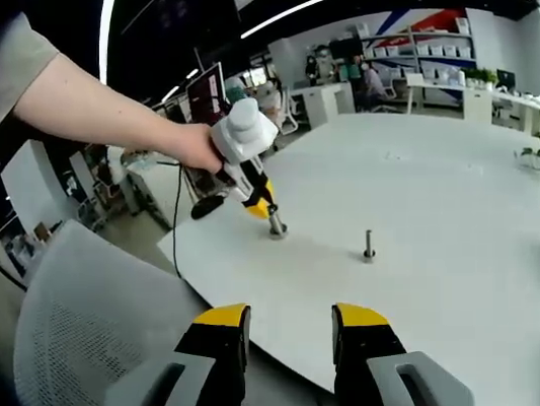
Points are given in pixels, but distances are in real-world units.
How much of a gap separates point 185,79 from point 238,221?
5228 mm

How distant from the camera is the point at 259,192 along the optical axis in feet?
1.153

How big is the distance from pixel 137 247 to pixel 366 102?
174.20 inches

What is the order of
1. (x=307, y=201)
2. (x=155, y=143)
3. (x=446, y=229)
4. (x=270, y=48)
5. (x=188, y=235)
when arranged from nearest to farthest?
(x=155, y=143)
(x=446, y=229)
(x=307, y=201)
(x=188, y=235)
(x=270, y=48)

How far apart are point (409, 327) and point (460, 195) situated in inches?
12.76

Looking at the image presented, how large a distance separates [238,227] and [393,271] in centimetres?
34.5

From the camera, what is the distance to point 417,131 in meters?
0.666

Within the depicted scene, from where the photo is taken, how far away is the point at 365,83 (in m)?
3.349

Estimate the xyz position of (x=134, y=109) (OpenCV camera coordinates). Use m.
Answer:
(-0.175, -0.121, 0.216)

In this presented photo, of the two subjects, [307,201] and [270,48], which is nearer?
[307,201]

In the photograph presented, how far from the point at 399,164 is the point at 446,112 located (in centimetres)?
435.8

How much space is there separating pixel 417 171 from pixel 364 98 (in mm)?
3876

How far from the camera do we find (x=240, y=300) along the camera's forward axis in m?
0.318

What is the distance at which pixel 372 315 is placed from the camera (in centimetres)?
8.3

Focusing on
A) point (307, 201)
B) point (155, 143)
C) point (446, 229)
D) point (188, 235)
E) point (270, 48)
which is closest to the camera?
point (155, 143)

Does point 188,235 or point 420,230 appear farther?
point 188,235

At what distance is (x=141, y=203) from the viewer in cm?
307.4

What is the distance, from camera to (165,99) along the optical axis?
450.2 centimetres

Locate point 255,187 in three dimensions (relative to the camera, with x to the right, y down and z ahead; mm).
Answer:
(-23, -25, 347)

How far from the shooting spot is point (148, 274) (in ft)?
1.083

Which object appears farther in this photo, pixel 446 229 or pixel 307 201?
pixel 307 201

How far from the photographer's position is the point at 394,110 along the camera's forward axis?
3442 mm

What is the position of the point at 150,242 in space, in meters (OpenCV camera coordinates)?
(-1.371, 0.429, 2.157)
